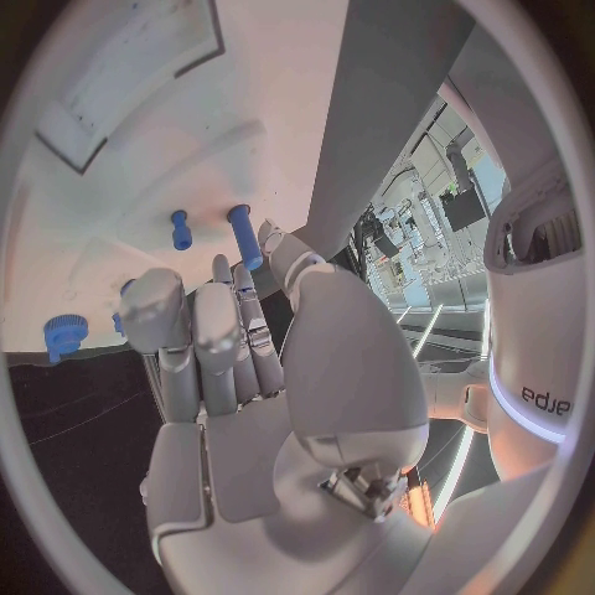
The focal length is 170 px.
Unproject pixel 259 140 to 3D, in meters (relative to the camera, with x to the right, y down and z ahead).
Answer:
(-0.020, -0.080, 0.088)

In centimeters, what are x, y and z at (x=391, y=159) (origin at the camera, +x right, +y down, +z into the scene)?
(14.3, -15.8, 18.4)

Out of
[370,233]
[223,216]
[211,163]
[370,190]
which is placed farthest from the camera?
[370,233]

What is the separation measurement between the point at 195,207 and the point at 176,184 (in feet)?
0.08

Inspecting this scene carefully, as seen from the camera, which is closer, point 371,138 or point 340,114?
point 340,114

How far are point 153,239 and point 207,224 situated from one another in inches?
1.85

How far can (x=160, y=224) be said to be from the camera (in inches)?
3.74

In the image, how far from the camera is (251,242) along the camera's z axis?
4.91 inches

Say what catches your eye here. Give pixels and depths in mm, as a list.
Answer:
- small blue pegs [244,237]: 125 mm

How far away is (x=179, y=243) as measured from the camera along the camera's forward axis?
9.2 centimetres

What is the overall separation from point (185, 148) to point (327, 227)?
0.28 meters

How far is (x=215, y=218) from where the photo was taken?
0.13m

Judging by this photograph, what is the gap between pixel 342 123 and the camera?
10.5 cm

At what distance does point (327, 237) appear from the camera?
0.37 m

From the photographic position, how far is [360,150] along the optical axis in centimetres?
14.5

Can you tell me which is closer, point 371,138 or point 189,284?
point 371,138

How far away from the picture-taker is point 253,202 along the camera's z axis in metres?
0.14

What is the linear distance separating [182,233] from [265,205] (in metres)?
0.08
